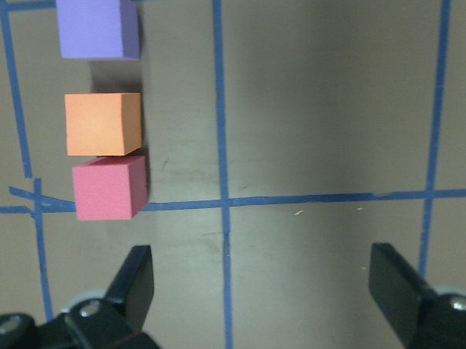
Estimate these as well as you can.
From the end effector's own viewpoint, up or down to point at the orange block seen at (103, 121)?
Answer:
up
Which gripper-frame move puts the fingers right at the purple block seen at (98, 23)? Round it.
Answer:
left 14 cm, up 13 cm and forward 21 cm
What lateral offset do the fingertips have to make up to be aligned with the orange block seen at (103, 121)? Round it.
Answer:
left 15 cm
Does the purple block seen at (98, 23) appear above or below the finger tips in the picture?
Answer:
above
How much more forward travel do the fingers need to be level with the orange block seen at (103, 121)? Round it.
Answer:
21 cm
